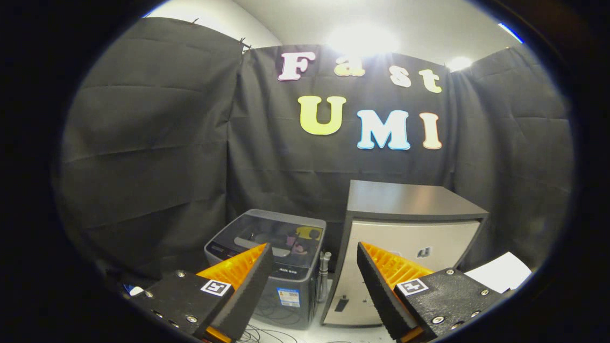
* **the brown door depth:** Not in frame
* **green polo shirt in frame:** N
